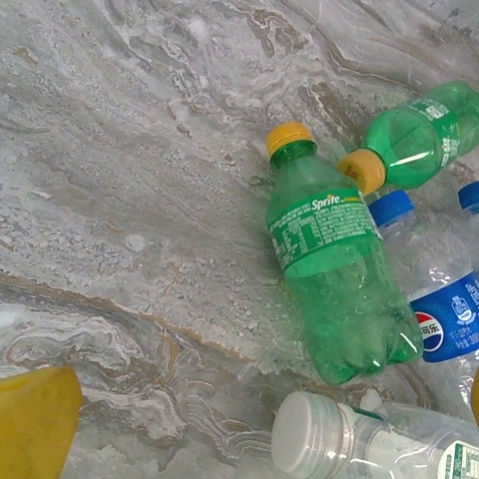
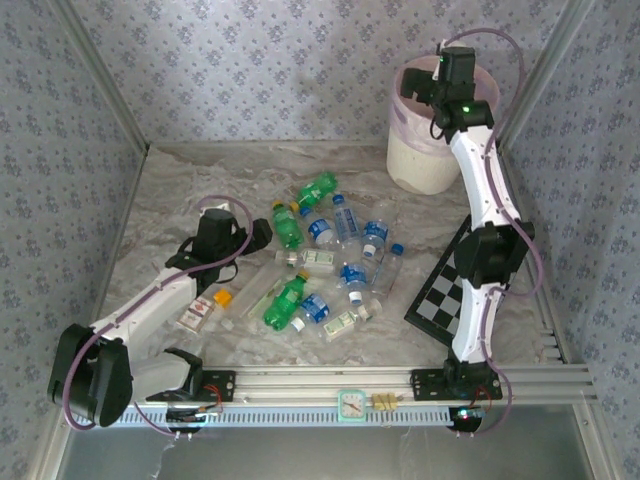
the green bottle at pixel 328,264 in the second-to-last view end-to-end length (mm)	157
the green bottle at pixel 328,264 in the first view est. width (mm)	58
